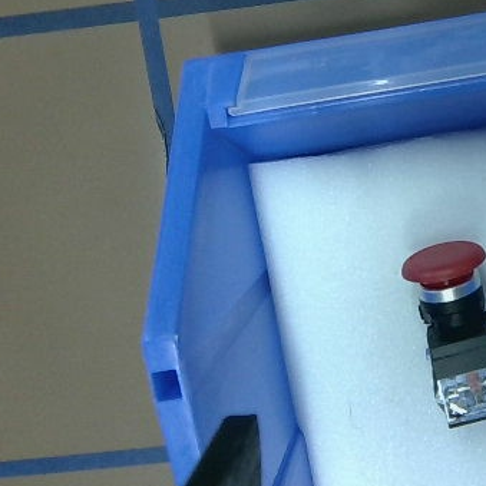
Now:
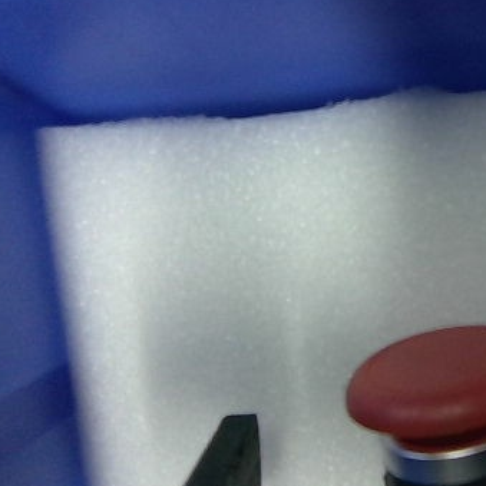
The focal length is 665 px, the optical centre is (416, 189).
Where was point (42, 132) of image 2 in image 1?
[250, 166]
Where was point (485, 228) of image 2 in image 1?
[456, 198]
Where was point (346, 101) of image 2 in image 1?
[391, 143]
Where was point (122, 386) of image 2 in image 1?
[295, 278]
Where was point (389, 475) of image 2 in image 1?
[421, 302]
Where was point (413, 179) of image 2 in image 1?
[423, 178]
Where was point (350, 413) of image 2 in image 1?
[403, 276]
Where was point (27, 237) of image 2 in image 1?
[253, 214]
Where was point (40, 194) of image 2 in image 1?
[254, 194]
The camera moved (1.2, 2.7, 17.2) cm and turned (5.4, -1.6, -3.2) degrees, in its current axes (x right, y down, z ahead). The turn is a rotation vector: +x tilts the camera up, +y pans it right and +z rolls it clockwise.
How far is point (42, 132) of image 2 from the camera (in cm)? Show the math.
Same point in image 1: (250, 166)
Lens distortion: small
Without the rotation = (250, 166) rotated by (-5.4, 1.6, 3.2) degrees = (269, 220)
Parallax in x = 269 - 42 = 227 px
Pixels from centre = 269 - 416 = -147 px
Depth = (focal length * move right - pixels from centre * move ahead) / parallax = (665 * 1.2 - (-147) * 17.2) / 227 = (798 - (-2528.4)) / 227 = 3326.4 / 227 = 14.7 cm
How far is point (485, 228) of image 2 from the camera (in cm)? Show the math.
Same point in image 1: (456, 198)
Lens distortion: small
Without the rotation = (456, 198) rotated by (-5.4, 1.6, 3.2) degrees = (473, 264)
Parallax in y = 264 - 228 = 36 px
Pixels from centre = 264 - 189 = 75 px
Depth = (focal length * move down - pixels from centre * move ahead) / parallax = (665 * 2.7 - 75 * 17.2) / 36 = (1795.5 - 1290) / 36 = 505.5 / 36 = 14.0 cm
